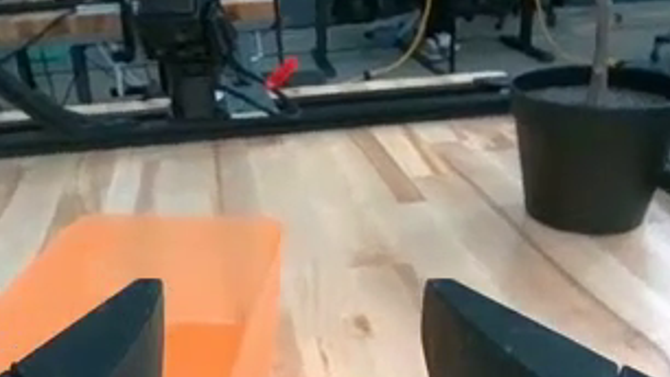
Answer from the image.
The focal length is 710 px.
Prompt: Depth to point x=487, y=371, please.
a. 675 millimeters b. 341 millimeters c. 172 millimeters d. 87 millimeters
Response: d.

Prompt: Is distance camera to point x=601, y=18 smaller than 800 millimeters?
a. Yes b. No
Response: a.

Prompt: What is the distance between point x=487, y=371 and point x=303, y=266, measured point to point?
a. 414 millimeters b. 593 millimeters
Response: a.

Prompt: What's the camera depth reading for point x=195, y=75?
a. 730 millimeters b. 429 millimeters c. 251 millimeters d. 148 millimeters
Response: a.

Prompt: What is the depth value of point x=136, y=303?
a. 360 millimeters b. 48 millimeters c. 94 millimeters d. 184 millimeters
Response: c.

